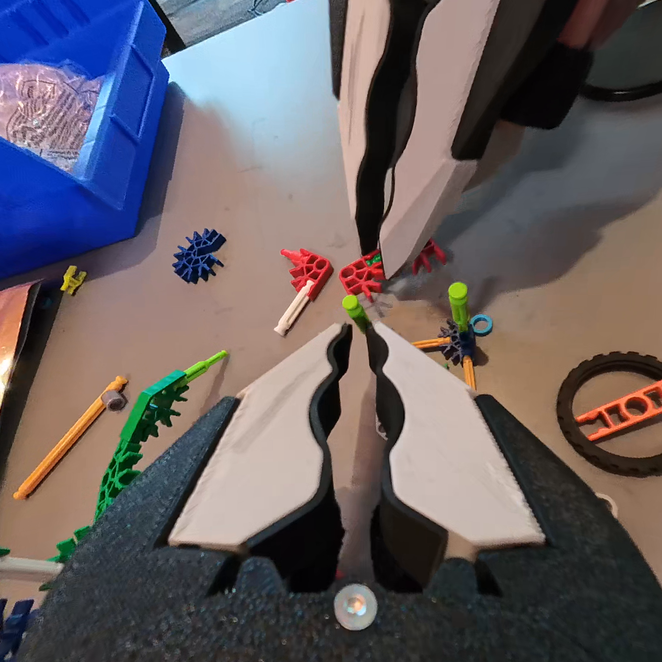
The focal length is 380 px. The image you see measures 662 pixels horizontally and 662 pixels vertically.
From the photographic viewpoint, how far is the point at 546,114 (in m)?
0.125

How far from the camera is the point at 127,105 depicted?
294 mm

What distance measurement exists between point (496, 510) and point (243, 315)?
0.598ft

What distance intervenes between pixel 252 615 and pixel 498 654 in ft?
0.104

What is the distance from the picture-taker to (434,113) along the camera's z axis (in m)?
0.125

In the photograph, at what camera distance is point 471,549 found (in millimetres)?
57

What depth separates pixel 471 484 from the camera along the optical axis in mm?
68

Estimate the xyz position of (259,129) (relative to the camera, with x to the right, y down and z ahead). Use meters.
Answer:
(-0.049, -0.144, 0.296)

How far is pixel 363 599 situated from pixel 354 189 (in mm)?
154

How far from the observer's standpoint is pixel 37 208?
0.862 ft

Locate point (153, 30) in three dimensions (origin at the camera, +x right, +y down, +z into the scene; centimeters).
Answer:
(-13.8, -23.7, 34.2)

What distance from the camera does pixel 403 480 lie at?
70 mm

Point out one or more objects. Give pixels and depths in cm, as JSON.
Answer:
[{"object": "lime rod", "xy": [354, 312], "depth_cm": 14.2}]

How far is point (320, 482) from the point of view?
0.234 feet

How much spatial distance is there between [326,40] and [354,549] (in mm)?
353
